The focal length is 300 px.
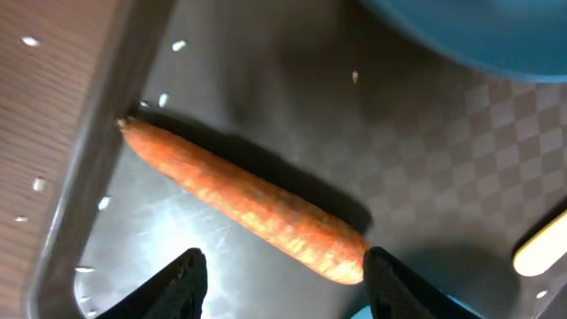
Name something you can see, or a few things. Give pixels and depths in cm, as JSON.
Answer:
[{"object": "small orange carrot", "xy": [248, 202], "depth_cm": 12.8}]

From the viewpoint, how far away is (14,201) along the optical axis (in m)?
0.138

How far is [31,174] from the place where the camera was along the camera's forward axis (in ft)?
0.443

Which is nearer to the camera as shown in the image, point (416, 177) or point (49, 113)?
point (49, 113)

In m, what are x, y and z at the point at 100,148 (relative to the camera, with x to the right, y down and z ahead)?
(-0.083, -0.005, 0.133)

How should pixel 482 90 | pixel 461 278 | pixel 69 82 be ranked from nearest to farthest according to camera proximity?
pixel 69 82
pixel 482 90
pixel 461 278

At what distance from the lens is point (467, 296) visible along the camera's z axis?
0.184m

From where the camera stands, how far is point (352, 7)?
129 mm

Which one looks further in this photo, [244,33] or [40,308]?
[40,308]

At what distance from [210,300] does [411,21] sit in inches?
6.79

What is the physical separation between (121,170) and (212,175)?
0.153ft

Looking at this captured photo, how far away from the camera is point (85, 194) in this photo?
0.454 ft

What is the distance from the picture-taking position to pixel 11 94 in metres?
0.125

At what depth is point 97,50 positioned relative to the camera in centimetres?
12.4

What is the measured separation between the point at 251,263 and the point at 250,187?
0.176 ft

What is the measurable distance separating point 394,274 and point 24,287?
0.180 m

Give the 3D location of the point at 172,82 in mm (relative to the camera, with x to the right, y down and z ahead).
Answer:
(-48, -33, 129)

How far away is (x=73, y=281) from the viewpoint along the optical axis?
151mm
